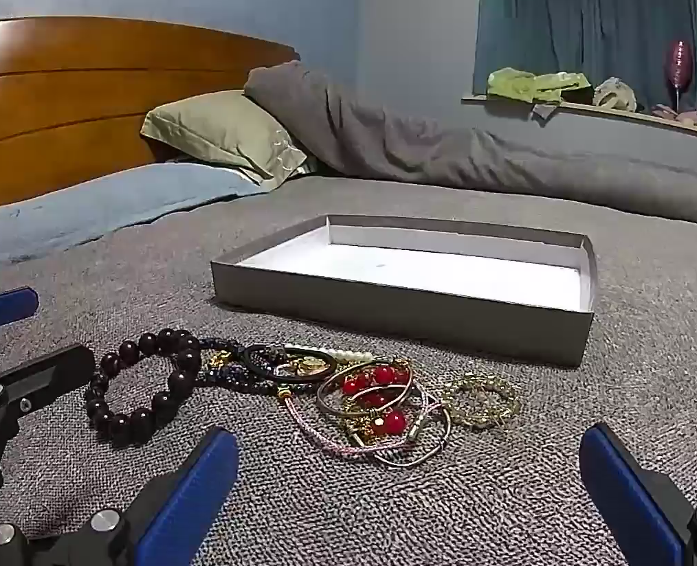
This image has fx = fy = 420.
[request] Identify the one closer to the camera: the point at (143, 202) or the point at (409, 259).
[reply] the point at (409, 259)
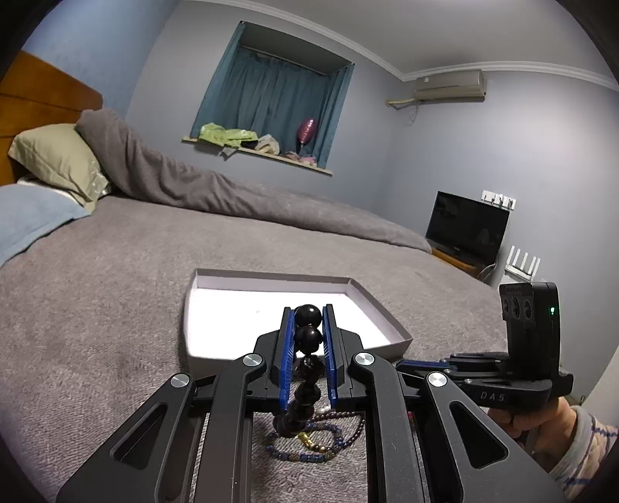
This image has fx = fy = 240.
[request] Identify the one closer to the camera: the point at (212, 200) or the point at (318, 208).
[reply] the point at (212, 200)
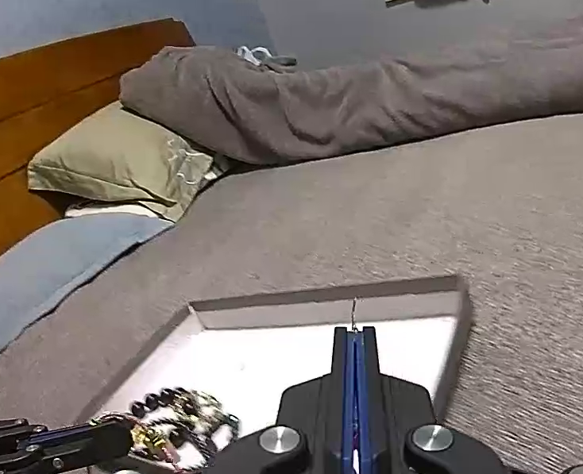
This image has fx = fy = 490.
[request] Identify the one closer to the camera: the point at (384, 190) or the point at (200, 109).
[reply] the point at (384, 190)
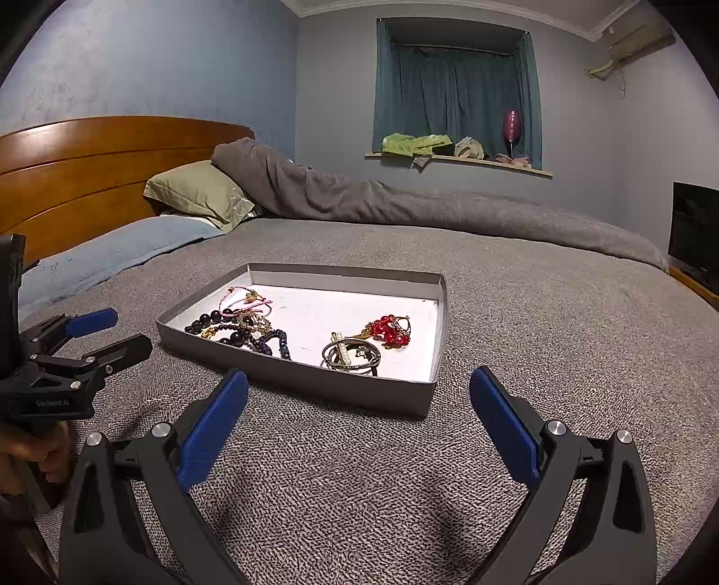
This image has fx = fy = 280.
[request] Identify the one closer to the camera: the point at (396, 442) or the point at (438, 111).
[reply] the point at (396, 442)
